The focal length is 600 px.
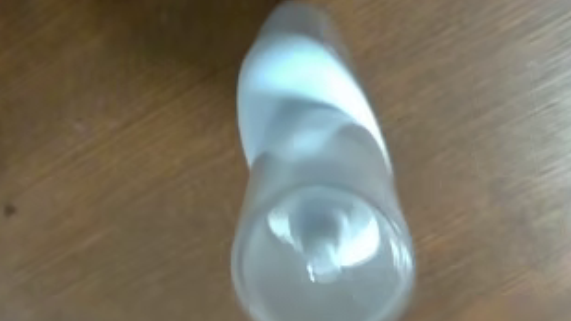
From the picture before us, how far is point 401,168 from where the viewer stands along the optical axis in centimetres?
23.9

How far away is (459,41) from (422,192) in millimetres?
63

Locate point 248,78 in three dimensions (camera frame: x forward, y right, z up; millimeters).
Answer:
(136, -8, 18)

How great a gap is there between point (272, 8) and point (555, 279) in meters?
0.17

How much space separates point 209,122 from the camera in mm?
235

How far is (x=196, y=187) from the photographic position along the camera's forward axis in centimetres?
24.6

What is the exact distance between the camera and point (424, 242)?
250mm

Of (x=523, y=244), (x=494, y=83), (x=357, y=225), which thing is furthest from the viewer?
(x=523, y=244)

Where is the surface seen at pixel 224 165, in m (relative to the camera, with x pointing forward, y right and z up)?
(0.242, -0.023, -0.002)

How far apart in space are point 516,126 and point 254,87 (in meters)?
0.14

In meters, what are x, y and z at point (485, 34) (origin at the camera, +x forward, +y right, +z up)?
(0.218, 0.075, 0.048)

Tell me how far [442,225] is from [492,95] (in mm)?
59

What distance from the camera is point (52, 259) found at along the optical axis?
260 mm

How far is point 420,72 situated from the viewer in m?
0.23

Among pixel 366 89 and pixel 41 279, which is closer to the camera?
pixel 366 89

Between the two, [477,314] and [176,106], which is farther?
[477,314]

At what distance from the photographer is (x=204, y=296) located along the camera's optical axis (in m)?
0.26

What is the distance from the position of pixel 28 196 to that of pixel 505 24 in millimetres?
198

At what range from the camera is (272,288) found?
11.2 cm

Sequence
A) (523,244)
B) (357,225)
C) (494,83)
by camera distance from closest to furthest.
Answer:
(357,225) → (494,83) → (523,244)

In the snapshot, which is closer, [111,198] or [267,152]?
[267,152]

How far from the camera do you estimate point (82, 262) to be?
26.0cm

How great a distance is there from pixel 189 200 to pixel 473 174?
0.380 feet
